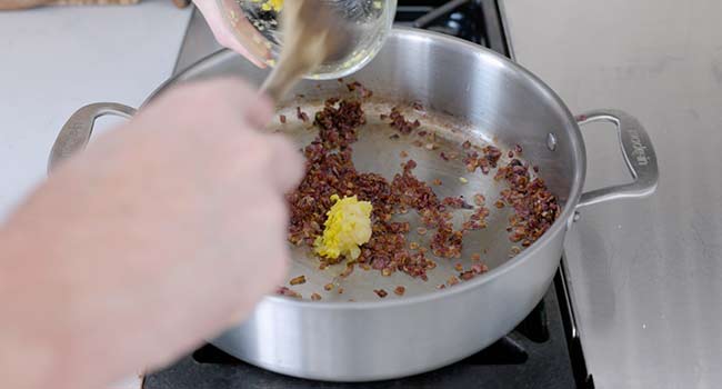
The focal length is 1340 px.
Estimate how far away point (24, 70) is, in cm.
110.1
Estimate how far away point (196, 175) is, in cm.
58.8
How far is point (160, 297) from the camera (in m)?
0.58
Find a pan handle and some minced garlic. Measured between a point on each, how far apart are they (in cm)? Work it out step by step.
Pan handle: at (631, 155), depth ~ 87.3 cm
Minced garlic: at (344, 228), depth ~ 90.1 cm
Difference in the image plane ~ 19.3 cm
Depth difference = 90.1 - 87.3 = 2.8 cm
Straight-line distance = sqrt(difference in the image plane**2 + depth difference**2) = sqrt(19.3**2 + 2.8**2) = 19.5 cm
